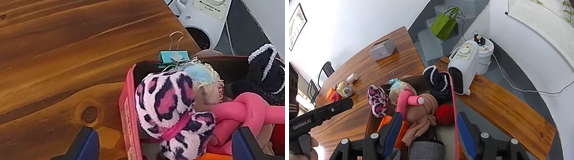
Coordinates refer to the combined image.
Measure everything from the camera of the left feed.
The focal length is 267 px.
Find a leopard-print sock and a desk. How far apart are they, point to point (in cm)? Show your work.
Leopard-print sock: pixel (174, 113), depth: about 17.0 cm
Desk: pixel (10, 61), depth: about 24.6 cm
Gap across the image: about 17.2 cm
Depth gap = 24.6 - 17.0 = 7.6 cm
Total distance = sqrt(gap across the image^2 + depth gap^2) = sqrt(17.2^2 + 7.6^2) = 18.8 cm
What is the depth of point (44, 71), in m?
0.253
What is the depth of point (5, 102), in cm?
22.1
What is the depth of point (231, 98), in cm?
27.4
